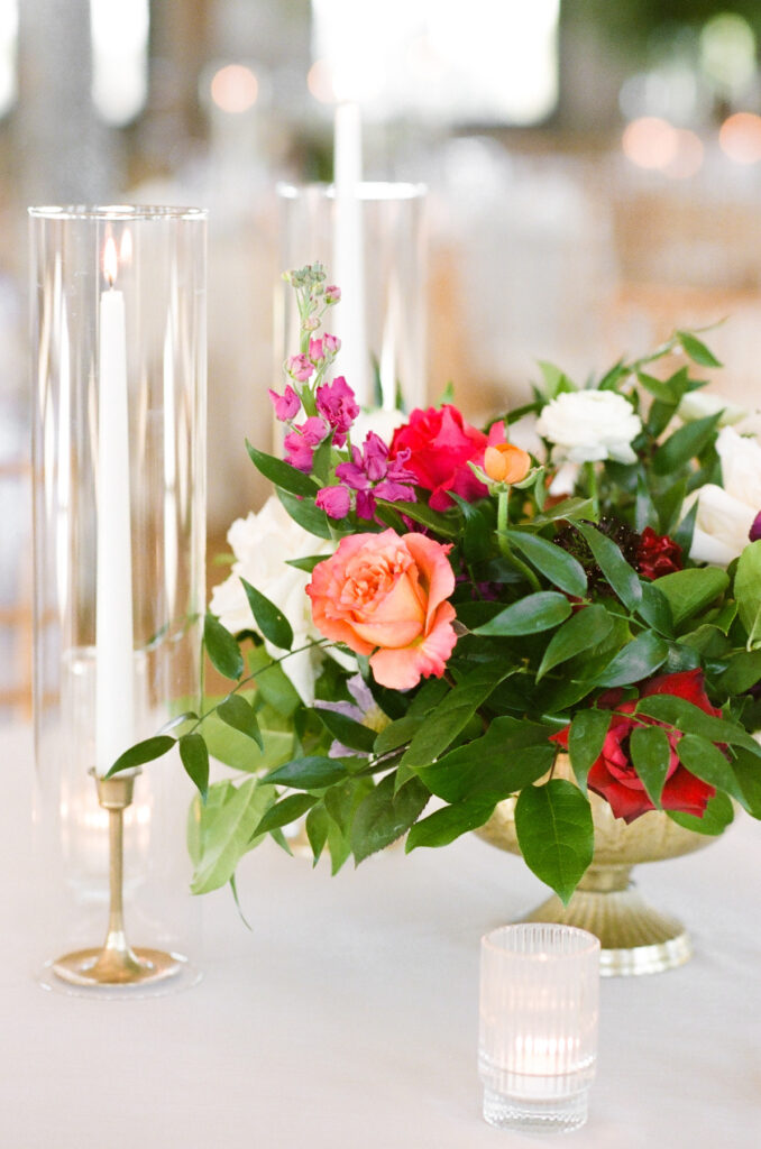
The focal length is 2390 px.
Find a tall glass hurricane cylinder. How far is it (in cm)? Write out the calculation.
Pixel: (116, 557)
Opposite edges: (122, 205), (122, 987)
Apparent size = 987 - 205 = 782 px
Actual size ≈ 43.6 cm
Distance from the camera = focal length × actual size / apparent size = 2390 × 43.6 / 782 = 133.3 cm
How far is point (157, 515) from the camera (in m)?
1.341
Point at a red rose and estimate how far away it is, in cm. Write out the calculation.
Pixel: (620, 763)
Opposite edges: (626, 821), (669, 674)
Apparent size = √((669 - 626)² + (821 - 674)²) = 153 px
Actual size ≈ 8.0 cm
Distance from the camera = focal length × actual size / apparent size = 2390 × 8.0 / 153 = 125.0 cm
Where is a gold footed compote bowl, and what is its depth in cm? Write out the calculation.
Pixel: (614, 884)
Opposite edges: (513, 800), (678, 963)
Apparent size = √((678 - 513)² + (963 - 800)²) = 232 px
Actual size ≈ 13.5 cm
Distance from the camera = focal length × actual size / apparent size = 2390 × 13.5 / 232 = 139.1 cm
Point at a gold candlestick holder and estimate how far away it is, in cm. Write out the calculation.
Pixel: (115, 945)
Opposite edges: (115, 777), (115, 984)
Apparent size = 984 - 777 = 207 px
Actual size ≈ 11.6 cm
Distance from the camera = focal length × actual size / apparent size = 2390 × 11.6 / 207 = 133.9 cm
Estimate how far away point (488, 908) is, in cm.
147.4
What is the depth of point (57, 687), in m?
1.354
